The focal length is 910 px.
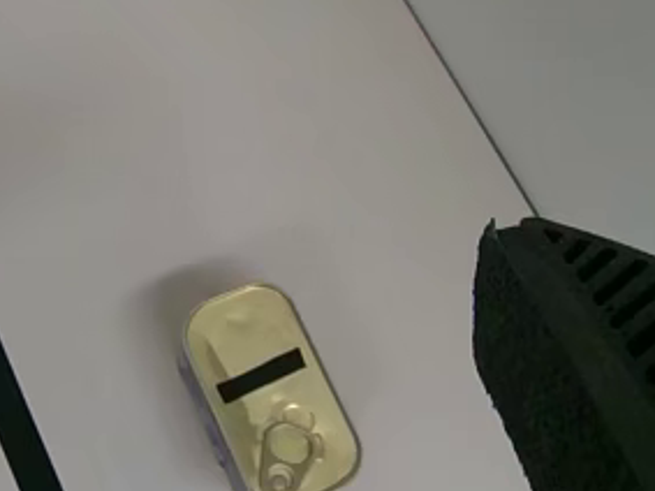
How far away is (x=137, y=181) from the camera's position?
48.4 centimetres

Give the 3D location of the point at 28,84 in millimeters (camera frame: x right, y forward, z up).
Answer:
(-165, 485, 89)

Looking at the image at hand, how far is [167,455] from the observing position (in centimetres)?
44.1

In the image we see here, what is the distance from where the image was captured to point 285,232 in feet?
1.63

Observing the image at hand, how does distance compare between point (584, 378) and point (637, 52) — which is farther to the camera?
point (637, 52)

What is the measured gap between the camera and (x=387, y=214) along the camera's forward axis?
0.52 m

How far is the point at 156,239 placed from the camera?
18.75 inches

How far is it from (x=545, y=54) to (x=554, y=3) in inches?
1.15

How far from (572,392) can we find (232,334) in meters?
0.34

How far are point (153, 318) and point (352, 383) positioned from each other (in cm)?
10.8

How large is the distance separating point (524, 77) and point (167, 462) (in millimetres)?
280

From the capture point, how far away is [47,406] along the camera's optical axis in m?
0.43

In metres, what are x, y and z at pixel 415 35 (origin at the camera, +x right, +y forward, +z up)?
(0.054, 0.565, 0.130)

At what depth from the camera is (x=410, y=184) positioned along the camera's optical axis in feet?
1.73

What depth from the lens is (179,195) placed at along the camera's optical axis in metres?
0.49

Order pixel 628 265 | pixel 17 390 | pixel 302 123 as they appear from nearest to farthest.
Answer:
pixel 628 265 < pixel 17 390 < pixel 302 123

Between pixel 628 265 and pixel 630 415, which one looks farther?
pixel 628 265

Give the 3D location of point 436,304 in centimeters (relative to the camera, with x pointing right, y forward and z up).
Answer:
(5.8, 50.7, -3.1)

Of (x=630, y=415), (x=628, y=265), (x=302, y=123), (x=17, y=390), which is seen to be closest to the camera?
(x=630, y=415)

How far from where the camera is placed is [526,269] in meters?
0.10

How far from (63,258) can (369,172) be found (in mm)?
178

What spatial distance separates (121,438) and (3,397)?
6.0 cm

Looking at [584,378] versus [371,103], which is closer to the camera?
[584,378]
